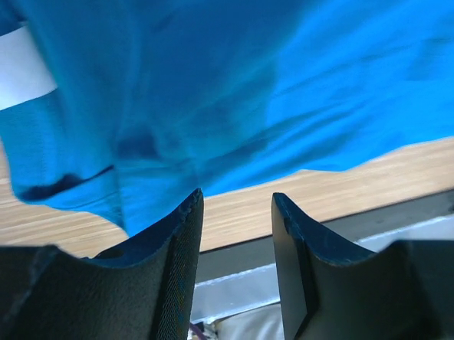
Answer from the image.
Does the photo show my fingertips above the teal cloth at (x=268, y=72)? No
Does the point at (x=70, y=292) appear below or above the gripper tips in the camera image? Below
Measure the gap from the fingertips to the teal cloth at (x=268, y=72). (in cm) About 6 cm
